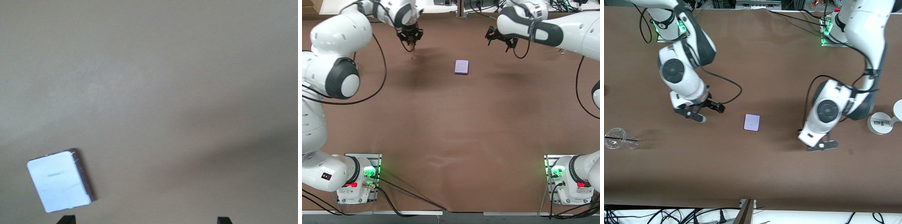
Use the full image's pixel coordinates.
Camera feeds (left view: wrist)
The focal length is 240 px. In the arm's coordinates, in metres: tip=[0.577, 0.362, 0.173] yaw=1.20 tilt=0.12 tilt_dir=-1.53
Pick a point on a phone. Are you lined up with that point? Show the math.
Phone: at (60, 181)
Where the gripper would land: (169, 156)
Gap right in the picture ≈ -0.157 m
Gap up in the picture ≈ -0.034 m
Picture right, in the arm's axes = (cos(yaw), sin(yaw)) = (cos(1.20), sin(1.20)) = (0.362, 0.932)
Picture up, in the arm's axes = (-sin(yaw), cos(yaw)) = (-0.932, 0.362)
Move = gap right × picture right + gap up × picture up = -0.157 × (0.362, 0.932) + (-0.034) × (-0.932, 0.362) = (-0.025, -0.159) m
New position = tip + move = (0.577, 0.362) + (-0.025, -0.159) = (0.552, 0.203) m
Distance to move = √((-0.025)² + (-0.159)²) = 0.161 m
Lined up (within 0.02 m)? 0.161 ≥ 0.02, so no
